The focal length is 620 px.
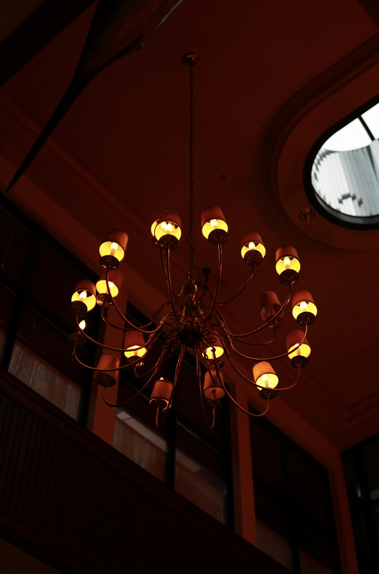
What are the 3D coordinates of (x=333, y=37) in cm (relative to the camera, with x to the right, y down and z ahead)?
(131, -228, 564)

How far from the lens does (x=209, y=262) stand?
7164mm

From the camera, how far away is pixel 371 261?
7.14 m

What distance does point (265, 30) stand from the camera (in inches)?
220

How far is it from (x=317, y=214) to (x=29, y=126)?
3116 mm

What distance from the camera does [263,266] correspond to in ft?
23.6

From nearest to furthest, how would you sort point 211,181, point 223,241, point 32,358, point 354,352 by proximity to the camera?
point 223,241 < point 32,358 < point 211,181 < point 354,352

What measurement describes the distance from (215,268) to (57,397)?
2581 millimetres

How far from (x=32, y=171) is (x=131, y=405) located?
258cm

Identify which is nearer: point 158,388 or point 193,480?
point 158,388

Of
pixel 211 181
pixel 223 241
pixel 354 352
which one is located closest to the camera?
pixel 223 241

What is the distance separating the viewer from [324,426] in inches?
344

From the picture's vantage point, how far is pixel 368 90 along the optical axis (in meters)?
5.88

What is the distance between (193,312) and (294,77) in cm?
292

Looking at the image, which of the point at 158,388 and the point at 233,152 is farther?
the point at 233,152

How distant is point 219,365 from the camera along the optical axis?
429cm

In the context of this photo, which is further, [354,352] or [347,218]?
[354,352]

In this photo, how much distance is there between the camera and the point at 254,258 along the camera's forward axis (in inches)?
165

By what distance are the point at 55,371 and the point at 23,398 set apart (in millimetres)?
938

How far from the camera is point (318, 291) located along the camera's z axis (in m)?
7.46

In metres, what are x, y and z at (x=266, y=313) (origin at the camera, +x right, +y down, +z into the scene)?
(0.56, 0.19, 4.46)

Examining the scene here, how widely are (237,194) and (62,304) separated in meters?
2.18

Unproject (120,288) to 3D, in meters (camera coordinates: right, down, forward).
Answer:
(-0.74, 0.02, 6.69)
